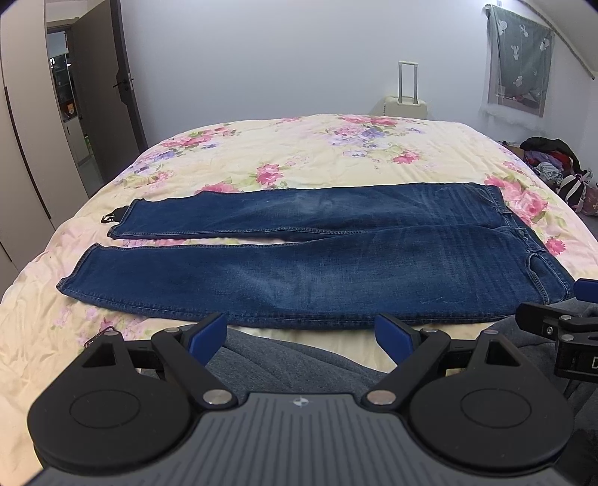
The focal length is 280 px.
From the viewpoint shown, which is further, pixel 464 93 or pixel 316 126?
pixel 464 93

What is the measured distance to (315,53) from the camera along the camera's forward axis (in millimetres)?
1841

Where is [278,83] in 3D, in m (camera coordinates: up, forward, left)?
(1.394, 2.023, 0.178)

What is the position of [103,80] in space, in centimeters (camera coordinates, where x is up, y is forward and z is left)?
(159.8, 175.3, 184.3)

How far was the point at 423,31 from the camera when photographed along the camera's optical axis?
1596mm

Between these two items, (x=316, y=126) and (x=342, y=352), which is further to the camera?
(x=316, y=126)

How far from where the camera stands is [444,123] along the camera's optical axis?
44.39 inches

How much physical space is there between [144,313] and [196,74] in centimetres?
236.8

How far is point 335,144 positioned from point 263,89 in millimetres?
1572

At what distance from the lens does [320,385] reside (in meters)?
0.20

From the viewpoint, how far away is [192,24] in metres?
1.66

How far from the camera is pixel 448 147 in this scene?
865 mm

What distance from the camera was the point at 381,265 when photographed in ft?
1.48

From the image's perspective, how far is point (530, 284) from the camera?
0.35 metres

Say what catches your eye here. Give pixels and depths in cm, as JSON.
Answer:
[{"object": "grey garment", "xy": [284, 359], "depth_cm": 21.5}, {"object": "suitcase", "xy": [405, 105], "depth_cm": 188.4}]

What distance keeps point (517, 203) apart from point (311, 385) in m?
0.77

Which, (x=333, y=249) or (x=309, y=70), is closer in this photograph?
(x=333, y=249)

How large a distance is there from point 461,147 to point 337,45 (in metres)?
1.58
